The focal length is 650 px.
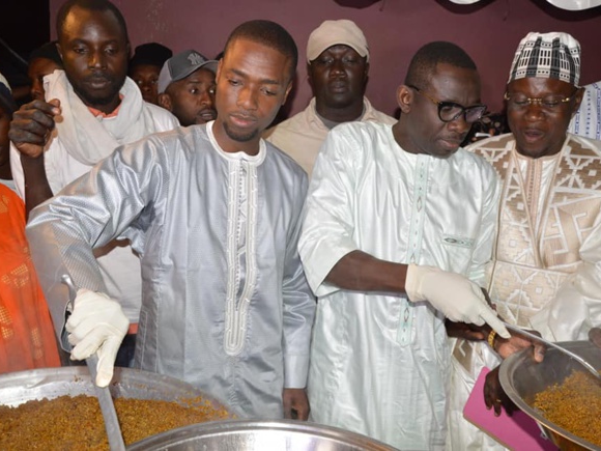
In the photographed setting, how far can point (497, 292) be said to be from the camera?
228 centimetres

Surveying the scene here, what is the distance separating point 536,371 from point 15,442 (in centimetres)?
120

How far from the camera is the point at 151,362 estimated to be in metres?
1.86

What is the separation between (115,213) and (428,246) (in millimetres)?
998

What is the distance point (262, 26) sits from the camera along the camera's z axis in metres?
1.93

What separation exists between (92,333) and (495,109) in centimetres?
404

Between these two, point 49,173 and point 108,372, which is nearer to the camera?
point 108,372

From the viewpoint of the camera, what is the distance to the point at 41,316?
6.81 ft

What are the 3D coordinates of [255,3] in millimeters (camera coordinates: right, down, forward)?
(-300, -1479, 4352)

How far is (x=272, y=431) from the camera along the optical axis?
1.17 metres

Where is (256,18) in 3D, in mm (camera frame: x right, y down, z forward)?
(-292, -1375, 4328)

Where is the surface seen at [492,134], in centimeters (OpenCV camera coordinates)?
(110, -52, 373)

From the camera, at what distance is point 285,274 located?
2.04 m

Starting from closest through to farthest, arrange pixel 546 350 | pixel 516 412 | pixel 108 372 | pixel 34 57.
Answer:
pixel 108 372 → pixel 546 350 → pixel 516 412 → pixel 34 57

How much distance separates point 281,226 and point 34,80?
70.5 inches

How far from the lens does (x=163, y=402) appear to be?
4.75 ft

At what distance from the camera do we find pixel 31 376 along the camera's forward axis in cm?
144

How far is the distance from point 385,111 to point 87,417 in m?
3.63

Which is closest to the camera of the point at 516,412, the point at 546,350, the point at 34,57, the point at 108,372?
the point at 108,372

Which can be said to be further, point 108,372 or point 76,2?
point 76,2

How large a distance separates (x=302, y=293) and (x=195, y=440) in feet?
3.15

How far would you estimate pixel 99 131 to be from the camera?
2385mm

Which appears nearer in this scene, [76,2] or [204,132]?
[204,132]
